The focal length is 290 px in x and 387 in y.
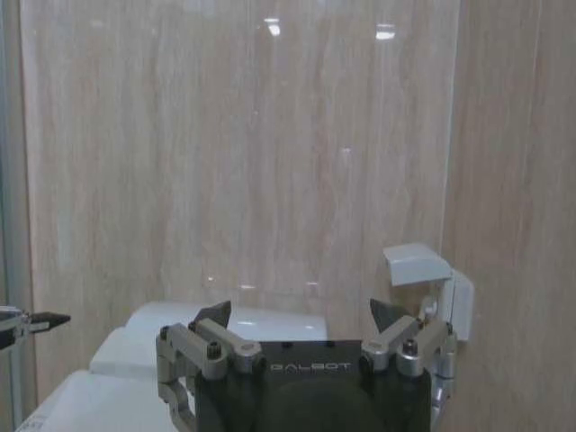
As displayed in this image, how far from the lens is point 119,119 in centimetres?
72.9

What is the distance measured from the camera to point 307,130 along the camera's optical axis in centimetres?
69.3

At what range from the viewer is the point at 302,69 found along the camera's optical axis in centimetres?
68.4

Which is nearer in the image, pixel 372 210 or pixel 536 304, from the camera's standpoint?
pixel 536 304

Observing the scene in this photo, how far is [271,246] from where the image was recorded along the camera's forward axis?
72.3 centimetres

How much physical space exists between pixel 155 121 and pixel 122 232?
22.9 centimetres

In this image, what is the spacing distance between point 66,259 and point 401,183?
87.0 centimetres

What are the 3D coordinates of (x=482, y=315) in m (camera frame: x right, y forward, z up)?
(0.344, 0.522, -0.127)

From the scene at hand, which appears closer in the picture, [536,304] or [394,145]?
[536,304]

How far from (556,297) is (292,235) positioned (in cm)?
48.1

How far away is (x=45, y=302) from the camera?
0.789 m

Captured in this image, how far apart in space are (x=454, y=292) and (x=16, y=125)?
41.44 inches

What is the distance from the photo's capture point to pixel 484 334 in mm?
514

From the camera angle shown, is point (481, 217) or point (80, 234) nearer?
point (481, 217)

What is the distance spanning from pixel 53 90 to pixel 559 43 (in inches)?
40.30

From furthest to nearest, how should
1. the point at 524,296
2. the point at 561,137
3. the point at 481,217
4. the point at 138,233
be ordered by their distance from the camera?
1. the point at 138,233
2. the point at 481,217
3. the point at 524,296
4. the point at 561,137

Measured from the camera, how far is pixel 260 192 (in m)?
0.713

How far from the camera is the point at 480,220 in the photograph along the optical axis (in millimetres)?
541

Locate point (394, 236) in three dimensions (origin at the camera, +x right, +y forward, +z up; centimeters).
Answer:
(24.7, 69.8, -2.7)

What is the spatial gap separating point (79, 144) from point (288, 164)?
1.757ft

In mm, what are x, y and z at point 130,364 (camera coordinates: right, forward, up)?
(-251, 459, -170)

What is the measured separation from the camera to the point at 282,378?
0.131 metres

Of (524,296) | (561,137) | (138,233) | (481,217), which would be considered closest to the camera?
(561,137)
